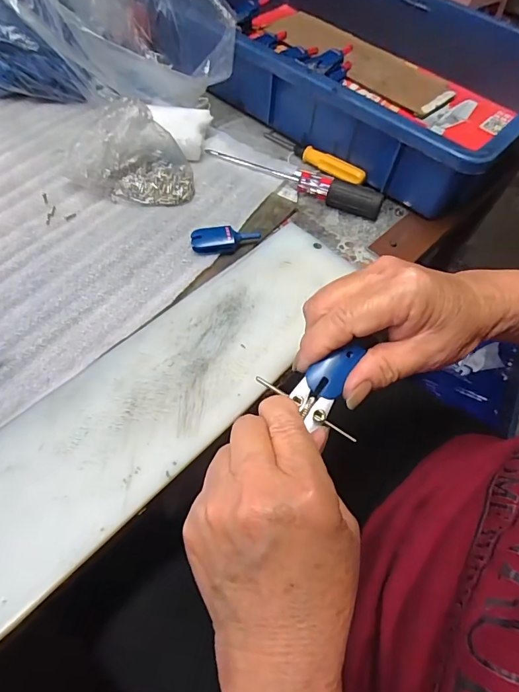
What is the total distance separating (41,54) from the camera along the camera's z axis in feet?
1.28

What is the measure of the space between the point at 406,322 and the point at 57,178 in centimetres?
33.2

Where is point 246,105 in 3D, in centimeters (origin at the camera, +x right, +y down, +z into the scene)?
(-1.5, -26.4, 44.6)

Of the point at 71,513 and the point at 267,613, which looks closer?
the point at 267,613

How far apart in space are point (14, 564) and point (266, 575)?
0.452 feet

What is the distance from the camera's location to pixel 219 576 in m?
0.17

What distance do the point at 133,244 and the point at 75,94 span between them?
0.705 ft

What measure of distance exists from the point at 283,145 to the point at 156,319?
0.27 m

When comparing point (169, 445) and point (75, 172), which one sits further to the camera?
point (75, 172)

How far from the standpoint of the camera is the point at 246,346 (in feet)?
0.94

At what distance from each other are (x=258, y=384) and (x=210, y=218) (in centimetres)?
17.2

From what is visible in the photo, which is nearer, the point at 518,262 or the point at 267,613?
the point at 267,613

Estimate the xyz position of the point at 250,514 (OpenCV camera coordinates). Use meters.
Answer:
(-0.003, 0.064, 0.155)

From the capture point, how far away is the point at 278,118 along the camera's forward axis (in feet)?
1.42

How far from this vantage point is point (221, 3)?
37.7 cm

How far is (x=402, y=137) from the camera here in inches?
13.32

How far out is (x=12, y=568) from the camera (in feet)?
0.67

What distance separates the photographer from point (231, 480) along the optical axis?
17.0 cm

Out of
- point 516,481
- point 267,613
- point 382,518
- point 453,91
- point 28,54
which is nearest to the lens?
point 267,613

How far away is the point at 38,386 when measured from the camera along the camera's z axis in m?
0.26

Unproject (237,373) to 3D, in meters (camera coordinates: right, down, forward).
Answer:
(-0.015, 0.019, 0.275)

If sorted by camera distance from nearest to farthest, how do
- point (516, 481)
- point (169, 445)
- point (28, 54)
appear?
1. point (516, 481)
2. point (169, 445)
3. point (28, 54)

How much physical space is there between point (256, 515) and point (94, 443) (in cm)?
12.9
